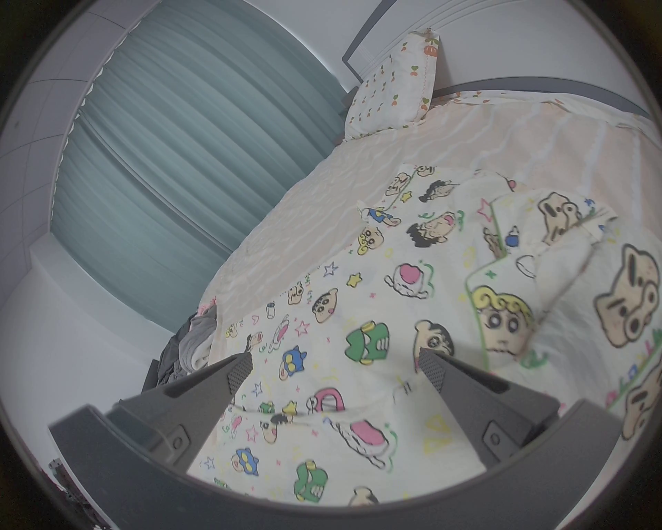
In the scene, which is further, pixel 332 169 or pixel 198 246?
pixel 198 246

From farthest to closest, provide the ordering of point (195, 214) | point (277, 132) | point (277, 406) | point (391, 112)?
point (195, 214), point (277, 132), point (391, 112), point (277, 406)

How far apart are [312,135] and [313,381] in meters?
1.570

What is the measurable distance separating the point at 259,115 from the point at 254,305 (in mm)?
1423

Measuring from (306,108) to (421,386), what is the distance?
5.481 feet

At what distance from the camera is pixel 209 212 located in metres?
1.311

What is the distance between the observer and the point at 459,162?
216 millimetres

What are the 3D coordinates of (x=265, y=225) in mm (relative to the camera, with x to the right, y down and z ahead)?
(-373, -231, 977)

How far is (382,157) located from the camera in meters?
0.421

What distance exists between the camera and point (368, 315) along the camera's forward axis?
187 millimetres

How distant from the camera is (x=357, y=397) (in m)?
0.139

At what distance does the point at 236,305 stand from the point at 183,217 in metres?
1.345

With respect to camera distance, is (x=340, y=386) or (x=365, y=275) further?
(x=365, y=275)

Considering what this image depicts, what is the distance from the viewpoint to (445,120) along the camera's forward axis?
0.328 metres

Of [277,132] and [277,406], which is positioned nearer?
[277,406]

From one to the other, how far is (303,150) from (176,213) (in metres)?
1.212

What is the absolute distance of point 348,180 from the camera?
48.9 centimetres

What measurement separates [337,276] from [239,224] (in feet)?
4.850

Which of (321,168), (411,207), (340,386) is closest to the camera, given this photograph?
(340,386)

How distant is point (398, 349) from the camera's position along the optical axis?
0.473ft

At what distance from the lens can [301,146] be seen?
1.246 meters

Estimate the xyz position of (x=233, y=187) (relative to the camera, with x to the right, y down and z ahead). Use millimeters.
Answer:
(-785, -632, 1272)

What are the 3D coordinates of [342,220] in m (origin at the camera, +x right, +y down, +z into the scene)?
(0.025, -0.092, 0.358)
